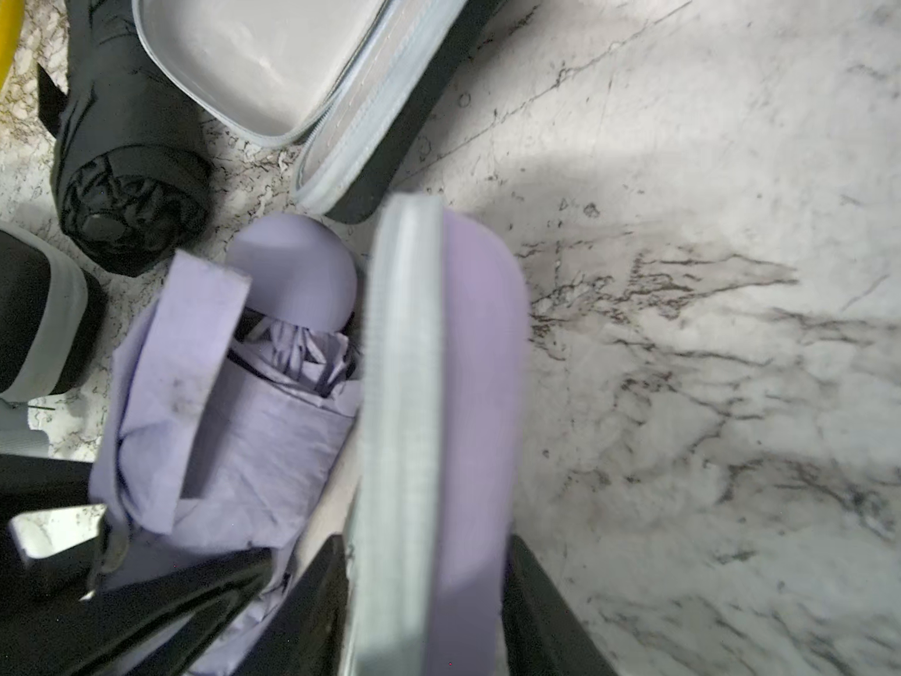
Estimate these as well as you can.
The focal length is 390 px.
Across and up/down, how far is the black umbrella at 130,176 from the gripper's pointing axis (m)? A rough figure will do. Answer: 0.13 m left / 0.07 m up
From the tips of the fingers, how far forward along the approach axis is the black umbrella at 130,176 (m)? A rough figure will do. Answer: 0.12 m
